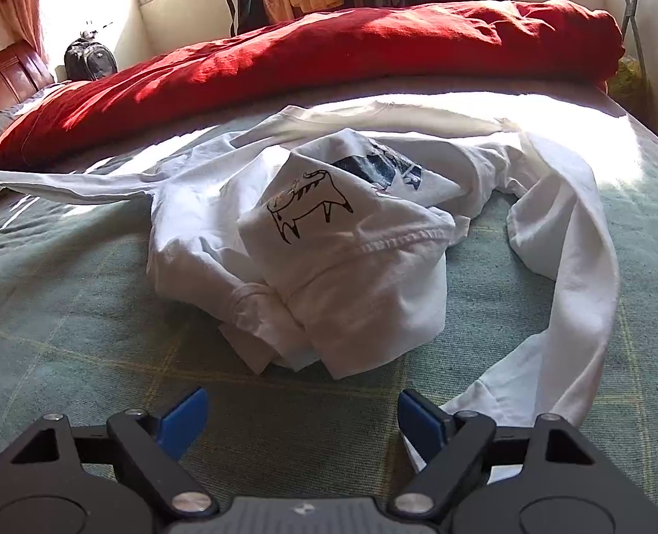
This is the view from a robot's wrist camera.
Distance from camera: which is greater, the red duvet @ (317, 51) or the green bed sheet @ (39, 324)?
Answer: The red duvet is deeper.
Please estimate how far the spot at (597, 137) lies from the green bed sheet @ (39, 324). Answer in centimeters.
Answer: I'd say 73.5cm.
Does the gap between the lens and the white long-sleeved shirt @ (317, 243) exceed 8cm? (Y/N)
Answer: Y.
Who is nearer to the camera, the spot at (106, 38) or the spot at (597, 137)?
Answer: The spot at (597, 137) sits closer.
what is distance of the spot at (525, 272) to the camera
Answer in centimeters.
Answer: It's 25.1cm away.
